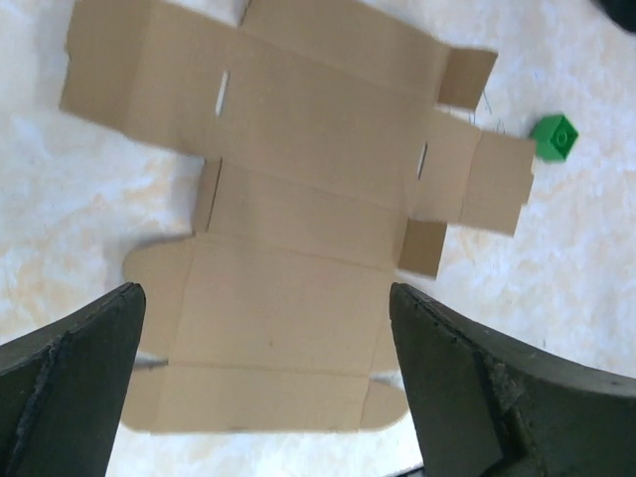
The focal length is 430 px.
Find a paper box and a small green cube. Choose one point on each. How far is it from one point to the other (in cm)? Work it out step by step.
Paper box: at (297, 94), depth ≈ 30.8 cm
Small green cube: at (555, 133), depth ≈ 38.4 cm
Offset across the image ≈ 23.9 cm
Depth offset = 38.4 - 30.8 = 7.6 cm
Straight-line distance = sqrt(offset across the image^2 + depth offset^2) = sqrt(23.9^2 + 7.6^2) = 25.1 cm
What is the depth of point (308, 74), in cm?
30.9
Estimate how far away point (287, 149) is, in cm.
31.1
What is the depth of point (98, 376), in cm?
10.9
